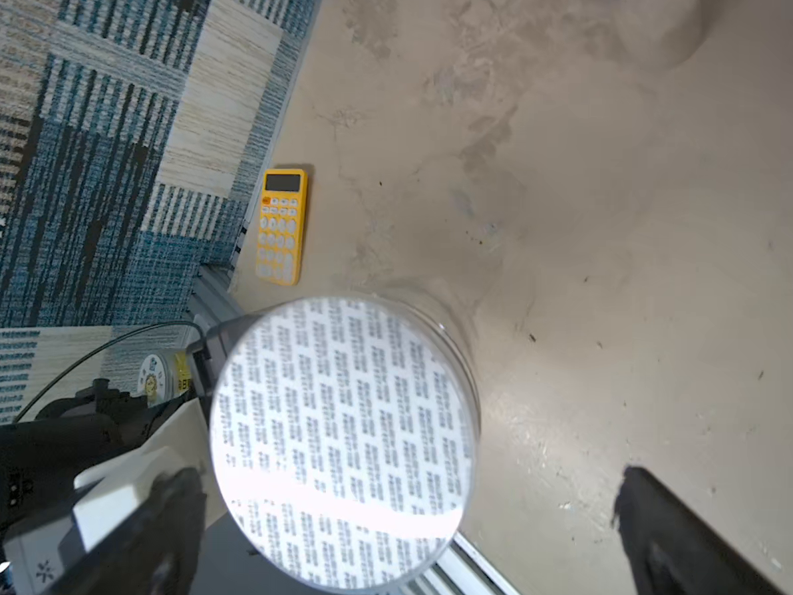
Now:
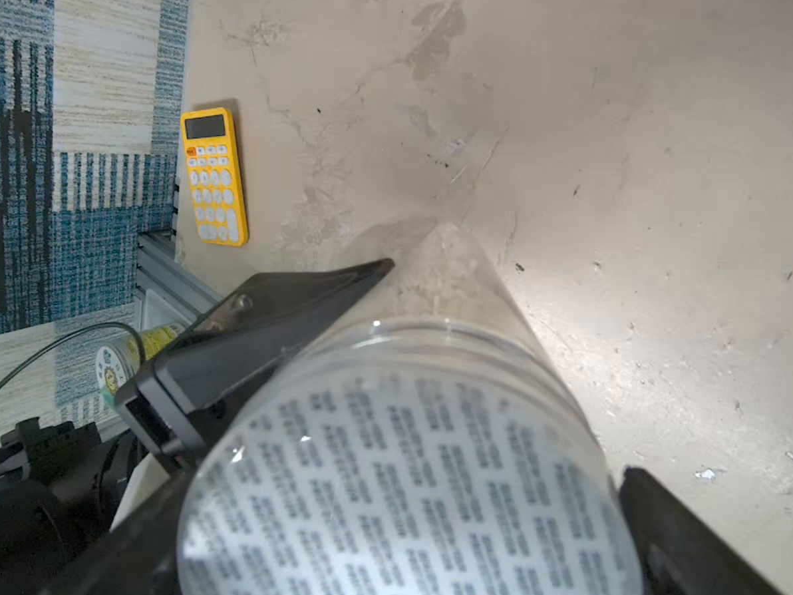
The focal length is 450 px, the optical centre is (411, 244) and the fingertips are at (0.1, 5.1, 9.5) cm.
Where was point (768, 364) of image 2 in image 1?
[741, 454]
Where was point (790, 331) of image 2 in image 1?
[760, 426]
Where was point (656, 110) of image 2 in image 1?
[656, 222]
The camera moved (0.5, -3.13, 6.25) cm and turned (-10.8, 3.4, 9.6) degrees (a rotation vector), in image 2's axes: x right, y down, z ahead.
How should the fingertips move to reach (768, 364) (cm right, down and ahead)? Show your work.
Match in image 1: (741, 454)
Lens distortion: small
With the camera's turn undone = (741, 454) rotated by (10.8, -3.4, -9.6) degrees = (706, 303)
Shift in x = 706 − 768 = -62 px
Pixels from centre = 706 − 411 = 295 px
Depth = (focal length × move right − pixels from centre × move ahead) ÷ shift = (450 × 0.5 − 295 × 6.25) ÷ (-62) = (225 − 1843.75) ÷ (-62) = -1618.75 ÷ (-62) = 26.1 cm
Right of the camera ≈ 20.7 cm
Down from the camera ≈ 6.5 cm
Offset = (right, down, depth) − fingertips = (20.7, 6.5, 26.1) − (0.1, 5.1, 9.5) = (20.6, 1.4, 16.6) cm
Between the fingers? no
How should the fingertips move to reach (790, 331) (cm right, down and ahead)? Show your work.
Match in image 1: (760, 426)
Lens distortion: small
With the camera's turn undone = (760, 426) rotated by (10.8, -3.4, -9.6) degrees = (722, 276)
Shift in x = 722 − 790 = -68 px
Pixels from centre = 722 − 411 = 311 px
Depth = (focal length × move right − pixels from centre × move ahead) ÷ shift = (450 × 0.5 − 311 × 6.25) ÷ (-68) = (225 − 1943.75) ÷ (-68) = -1718.75 ÷ (-68) = 25.3 cm
Right of the camera ≈ 21.4 cm
Down from the camera ≈ 4.6 cm
Offset = (right, down, depth) − fingertips = (21.4, 4.6, 25.3) − (0.1, 5.1, 9.5) = (21.3, -0.5, 15.8) cm
Between the fingers? no
